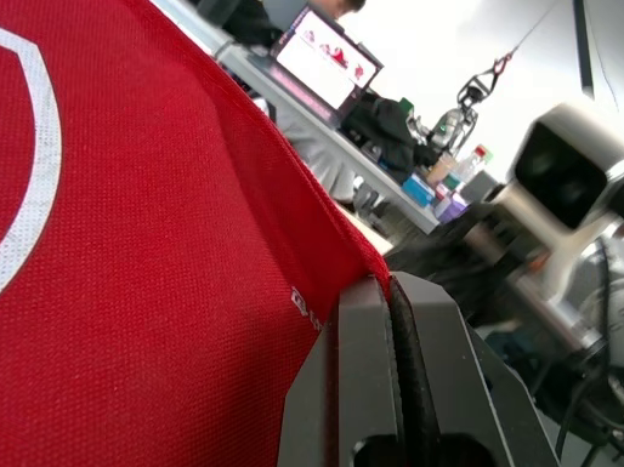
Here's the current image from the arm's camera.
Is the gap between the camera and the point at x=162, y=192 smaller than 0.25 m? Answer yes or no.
yes

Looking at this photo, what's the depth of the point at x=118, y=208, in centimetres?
Around 10 cm.

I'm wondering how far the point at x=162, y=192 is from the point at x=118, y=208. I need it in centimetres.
It's about 1 cm.

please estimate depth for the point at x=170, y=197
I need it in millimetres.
About 111 mm.

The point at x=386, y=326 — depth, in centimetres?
Estimated at 7 cm.

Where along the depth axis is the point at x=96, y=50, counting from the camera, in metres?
Close to 0.13 m.

